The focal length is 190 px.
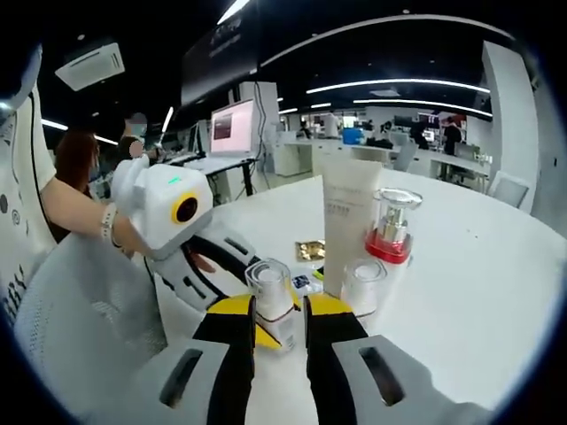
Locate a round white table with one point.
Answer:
(478, 274)

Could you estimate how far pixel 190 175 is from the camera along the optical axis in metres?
0.129

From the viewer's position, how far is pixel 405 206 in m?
0.114

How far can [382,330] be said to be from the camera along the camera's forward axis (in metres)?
0.172

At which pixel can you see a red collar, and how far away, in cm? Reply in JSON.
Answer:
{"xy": [388, 249], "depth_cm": 12.5}

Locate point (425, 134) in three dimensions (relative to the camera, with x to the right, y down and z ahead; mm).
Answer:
(3602, -1971, 3311)

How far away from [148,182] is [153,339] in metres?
0.231

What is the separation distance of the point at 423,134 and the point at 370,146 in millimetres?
2819

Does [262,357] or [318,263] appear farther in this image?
[318,263]

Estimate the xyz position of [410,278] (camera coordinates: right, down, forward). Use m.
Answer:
(0.211, 0.106, 0.238)

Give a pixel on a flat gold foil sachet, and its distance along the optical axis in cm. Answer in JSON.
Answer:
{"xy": [311, 251], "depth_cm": 34.7}

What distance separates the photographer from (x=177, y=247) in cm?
15.1

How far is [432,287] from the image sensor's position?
0.676 feet

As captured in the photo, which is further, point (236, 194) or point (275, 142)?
point (275, 142)

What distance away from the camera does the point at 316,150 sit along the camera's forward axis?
289.4 cm

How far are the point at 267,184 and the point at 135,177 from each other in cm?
340.2

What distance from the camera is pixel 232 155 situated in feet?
2.517

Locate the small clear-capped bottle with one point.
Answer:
(271, 297)

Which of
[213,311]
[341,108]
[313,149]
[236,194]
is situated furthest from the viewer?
[341,108]

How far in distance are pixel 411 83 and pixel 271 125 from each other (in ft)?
12.994

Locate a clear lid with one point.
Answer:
(362, 285)

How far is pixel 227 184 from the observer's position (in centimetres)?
208.8

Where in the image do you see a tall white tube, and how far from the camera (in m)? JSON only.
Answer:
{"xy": [348, 226], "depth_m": 0.163}
